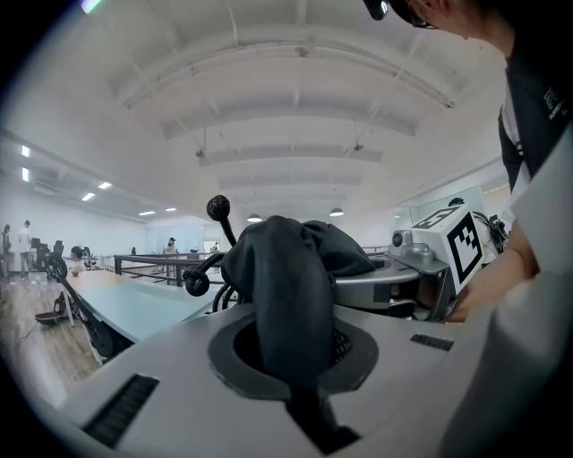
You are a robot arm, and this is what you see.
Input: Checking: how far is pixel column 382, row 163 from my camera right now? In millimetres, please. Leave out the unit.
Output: 3676
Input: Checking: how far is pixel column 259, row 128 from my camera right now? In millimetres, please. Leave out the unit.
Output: 2678
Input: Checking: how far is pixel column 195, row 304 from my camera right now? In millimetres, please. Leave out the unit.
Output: 788
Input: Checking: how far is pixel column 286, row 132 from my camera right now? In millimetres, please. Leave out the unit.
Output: 2904
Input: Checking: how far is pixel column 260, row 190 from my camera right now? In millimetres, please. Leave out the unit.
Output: 5295
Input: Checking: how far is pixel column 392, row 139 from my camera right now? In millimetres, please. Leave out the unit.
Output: 2675
